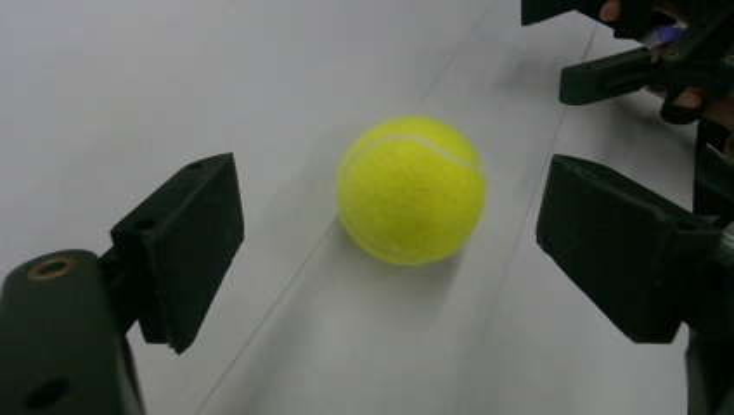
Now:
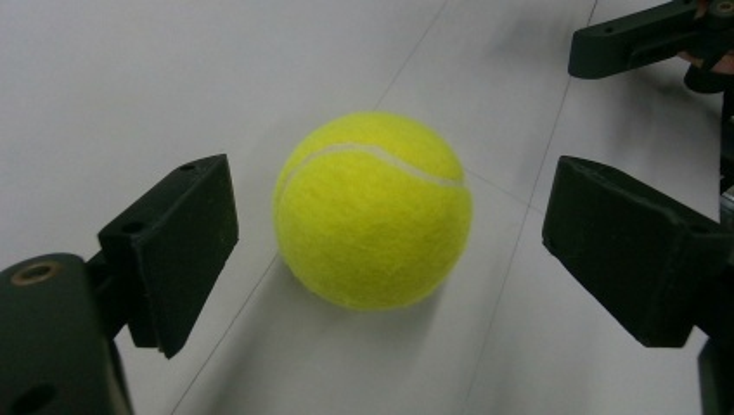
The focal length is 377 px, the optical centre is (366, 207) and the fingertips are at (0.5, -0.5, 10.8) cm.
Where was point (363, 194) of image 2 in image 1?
[410, 167]
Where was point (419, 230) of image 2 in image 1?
[449, 195]
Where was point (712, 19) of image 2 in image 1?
[664, 63]
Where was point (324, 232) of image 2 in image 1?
[382, 193]
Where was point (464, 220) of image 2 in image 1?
[480, 194]
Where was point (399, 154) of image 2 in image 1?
[435, 142]
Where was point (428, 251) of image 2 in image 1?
[455, 211]
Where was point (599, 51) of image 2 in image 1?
[581, 83]
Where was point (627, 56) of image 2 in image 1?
[603, 88]
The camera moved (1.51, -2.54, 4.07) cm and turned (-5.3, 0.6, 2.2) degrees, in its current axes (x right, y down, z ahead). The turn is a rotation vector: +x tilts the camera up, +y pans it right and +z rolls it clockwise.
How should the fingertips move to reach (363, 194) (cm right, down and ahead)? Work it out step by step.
In image 1: (410, 167)
Lens distortion: small
Corrected for the turn = (410, 167) rotated by (5.3, -0.6, -2.2) degrees = (404, 130)
Shift in y = 130 - 194 = -64 px
Pixels from centre = 130 - 207 = -77 px
Depth = (focal length * move down - pixels from centre * move ahead) / shift = (377 * (-2.54) - (-77) * 4.07) / (-64) = (-957.58 - (-313.39)) / (-64) = -644.19 / (-64) = 10.1 cm
Right of the camera = (x - centre x) * depth / focal length = (363 - 366) * 10.1 / 377 = -0.1 cm
Down from the camera = (y - centre y) * depth / focal length = (194 - 207) * 10.1 / 377 = -0.3 cm
From the fingertips = (right, down, depth) - fingertips = (-0.1, -0.3, 10.1) - (0.5, -0.5, 10.8) = (-0.6, 0.2, -0.7) cm
Between the fingers? yes
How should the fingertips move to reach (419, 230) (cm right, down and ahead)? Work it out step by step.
In image 1: (449, 195)
Lens distortion: small
Corrected for the turn = (449, 195) rotated by (5.3, -0.6, -2.2) degrees = (444, 157)
Shift in y = 157 - 230 = -73 px
Pixels from centre = 157 - 207 = -50 px
Depth = (focal length * move down - pixels from centre * move ahead) / shift = (377 * (-2.54) - (-50) * 4.07) / (-73) = (-957.58 - (-203.5)) / (-73) = -754.08 / (-73) = 10.3 cm
Right of the camera = (x - centre x) * depth / focal length = (419 - 366) * 10.3 / 377 = 1.4 cm
Down from the camera = (y - centre y) * depth / focal length = (230 - 207) * 10.3 / 377 = 0.6 cm
From the fingertips = (right, down, depth) - fingertips = (1.4, 0.6, 10.3) - (0.5, -0.5, 10.8) = (0.9, 1.1, -0.5) cm
Between the fingers? yes
